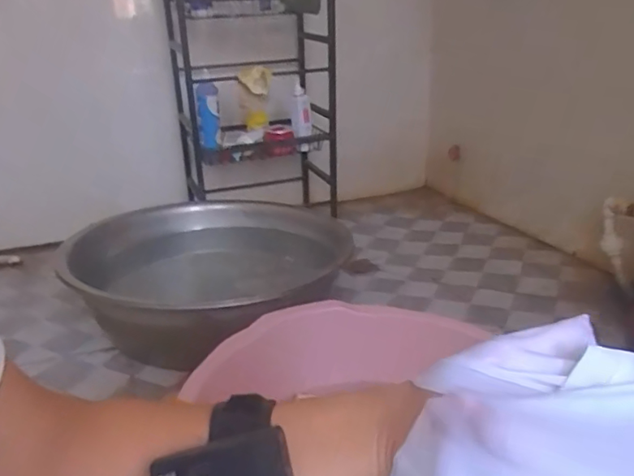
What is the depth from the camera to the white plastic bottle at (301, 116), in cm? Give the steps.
Opposite edges: (298, 80), (306, 152)
Actual size parallel to the image plane ≈ 24.4 cm
Apparent size = sqrt((306 - 298)^2 + (152 - 80)^2) = 72 px
Focal length ≈ 550 px
Depth = focal length * actual size / apparent size = 550 * 24.4 / 72 = 186.4 cm
